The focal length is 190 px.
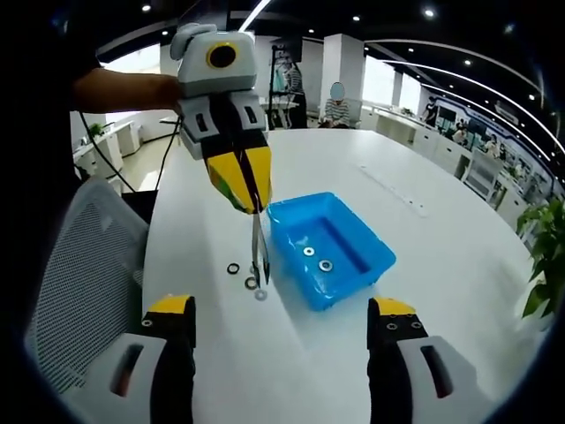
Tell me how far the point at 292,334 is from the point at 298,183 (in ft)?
1.110

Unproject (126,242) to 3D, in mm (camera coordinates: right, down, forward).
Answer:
(-280, 47, 244)

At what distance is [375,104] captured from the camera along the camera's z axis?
4.034 m

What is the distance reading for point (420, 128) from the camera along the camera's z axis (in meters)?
1.856

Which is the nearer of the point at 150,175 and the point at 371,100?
the point at 150,175

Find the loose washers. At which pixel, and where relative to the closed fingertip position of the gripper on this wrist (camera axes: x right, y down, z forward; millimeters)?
[252, 283], offset (-46, 28, 109)

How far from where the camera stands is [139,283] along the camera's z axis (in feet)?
0.769

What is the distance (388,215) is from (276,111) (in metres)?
2.275

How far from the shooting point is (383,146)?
2.607 ft

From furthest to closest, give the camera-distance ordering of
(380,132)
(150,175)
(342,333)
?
(380,132), (150,175), (342,333)

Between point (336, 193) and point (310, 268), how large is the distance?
8.91 inches

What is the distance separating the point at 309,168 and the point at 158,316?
49.9cm

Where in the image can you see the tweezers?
(256,246)

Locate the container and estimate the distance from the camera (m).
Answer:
(348,234), 0.288 m

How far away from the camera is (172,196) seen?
0.389 m

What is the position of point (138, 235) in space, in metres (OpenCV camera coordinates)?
(-0.280, 0.037, 0.279)

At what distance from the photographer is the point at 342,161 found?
573 millimetres

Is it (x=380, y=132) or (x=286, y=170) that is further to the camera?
(x=380, y=132)

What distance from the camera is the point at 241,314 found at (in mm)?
200

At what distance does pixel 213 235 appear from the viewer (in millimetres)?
301

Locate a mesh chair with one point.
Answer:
[75,264]
